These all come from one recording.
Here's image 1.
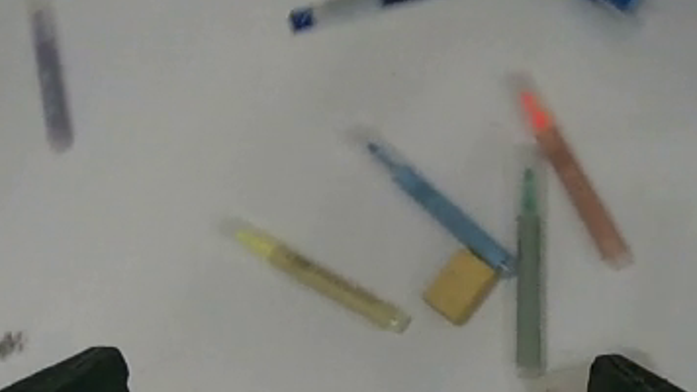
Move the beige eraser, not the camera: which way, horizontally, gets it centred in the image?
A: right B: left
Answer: B: left
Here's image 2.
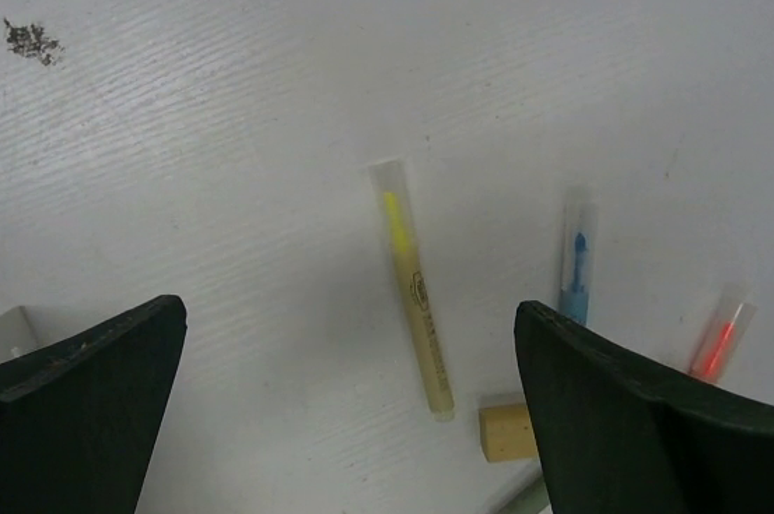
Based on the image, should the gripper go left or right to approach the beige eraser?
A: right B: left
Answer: A: right
